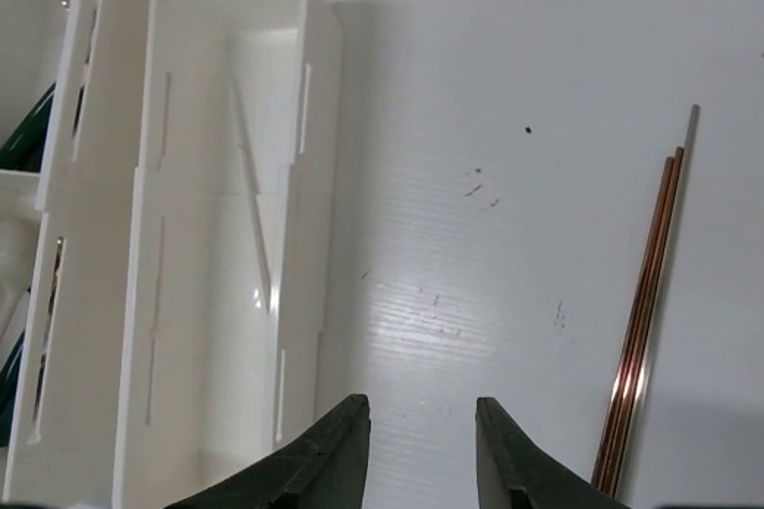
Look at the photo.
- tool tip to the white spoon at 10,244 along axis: 0.205 meters
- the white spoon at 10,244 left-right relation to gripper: left
